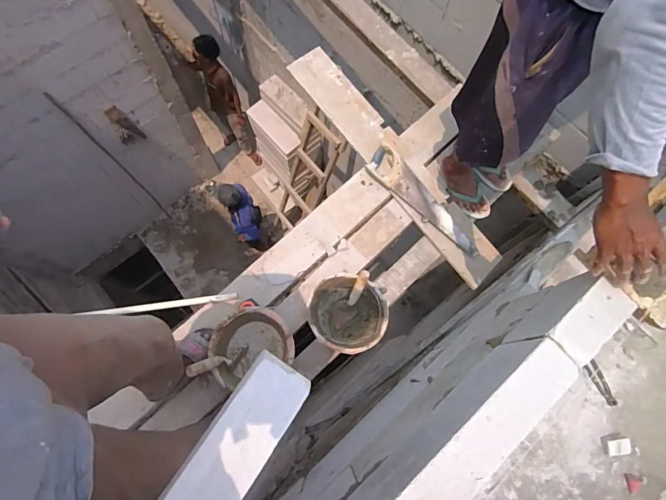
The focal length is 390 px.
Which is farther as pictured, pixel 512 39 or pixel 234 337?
pixel 234 337

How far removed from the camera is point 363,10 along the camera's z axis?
1.938 m

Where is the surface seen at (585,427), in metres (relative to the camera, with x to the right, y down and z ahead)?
(0.890, 0.627, 1.388)

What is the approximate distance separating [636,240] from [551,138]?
1.230 meters

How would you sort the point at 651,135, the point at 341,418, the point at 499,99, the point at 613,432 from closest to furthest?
the point at 651,135 < the point at 499,99 < the point at 613,432 < the point at 341,418

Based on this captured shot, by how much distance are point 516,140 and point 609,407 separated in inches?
41.26

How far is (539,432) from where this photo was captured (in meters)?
1.356

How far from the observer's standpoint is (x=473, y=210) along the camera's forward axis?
4.973ft

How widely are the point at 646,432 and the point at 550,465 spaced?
380mm

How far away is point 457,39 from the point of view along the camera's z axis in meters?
1.865

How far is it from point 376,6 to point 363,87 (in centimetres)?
53.2

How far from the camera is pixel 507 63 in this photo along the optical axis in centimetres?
86.6

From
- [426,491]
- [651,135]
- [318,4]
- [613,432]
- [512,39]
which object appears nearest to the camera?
[651,135]

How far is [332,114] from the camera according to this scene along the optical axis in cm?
158.5

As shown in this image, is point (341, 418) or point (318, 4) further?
point (318, 4)

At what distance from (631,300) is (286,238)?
1066 mm

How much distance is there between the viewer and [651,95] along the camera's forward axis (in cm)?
46.2

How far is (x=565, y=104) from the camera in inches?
62.92

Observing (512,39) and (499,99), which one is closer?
(512,39)

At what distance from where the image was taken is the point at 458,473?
58.0 cm

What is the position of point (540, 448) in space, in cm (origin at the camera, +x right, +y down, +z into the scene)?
(71.6, 68.3, 135.6)

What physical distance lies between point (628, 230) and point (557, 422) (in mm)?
1085

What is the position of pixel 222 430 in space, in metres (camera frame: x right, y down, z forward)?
(-0.131, 0.215, 0.469)
